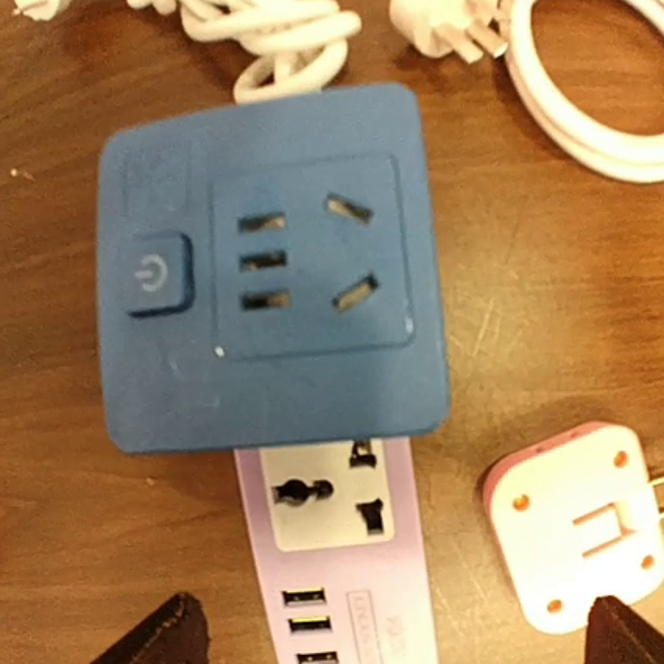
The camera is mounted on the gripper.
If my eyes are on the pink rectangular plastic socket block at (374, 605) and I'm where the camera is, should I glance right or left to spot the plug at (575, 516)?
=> right
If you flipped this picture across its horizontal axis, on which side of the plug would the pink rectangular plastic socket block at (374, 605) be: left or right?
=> left
